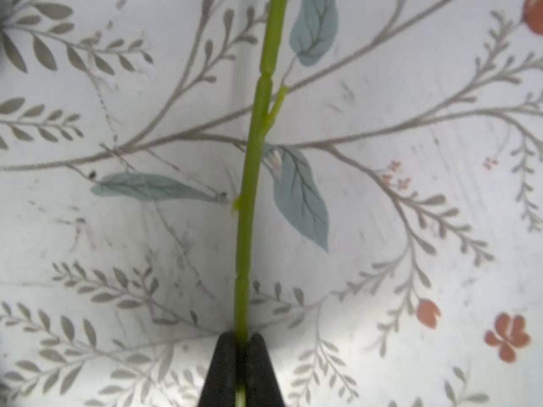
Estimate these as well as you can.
In this picture, how far from the camera is the surface at (255, 286)?
[A] 0.099 m
[B] 0.063 m
Answer: [A]
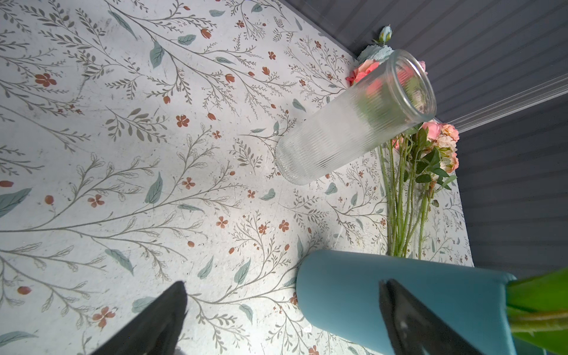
In this picture, how far from the camera is the surface at (504, 100)?
[A] 0.644 m
[B] 0.305 m
Answer: [A]
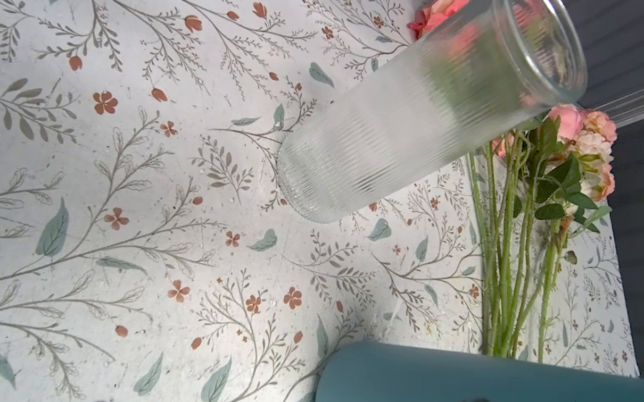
In this picture, how far from the camera is the surface at (624, 167)?
[A] 0.779 m
[B] 0.357 m
Answer: [A]
